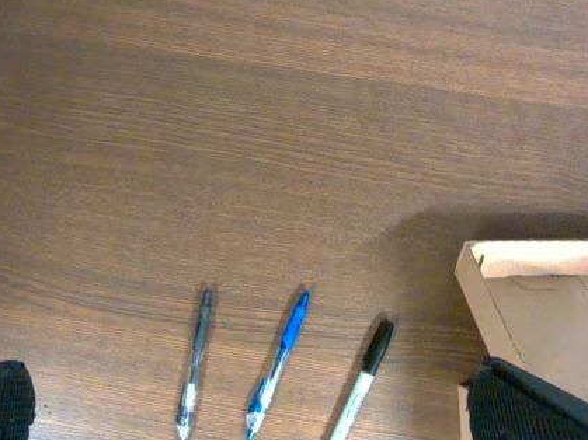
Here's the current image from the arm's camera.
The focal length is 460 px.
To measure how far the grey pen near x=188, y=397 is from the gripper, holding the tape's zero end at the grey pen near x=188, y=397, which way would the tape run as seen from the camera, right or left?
right
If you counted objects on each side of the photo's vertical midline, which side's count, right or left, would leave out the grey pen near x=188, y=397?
right
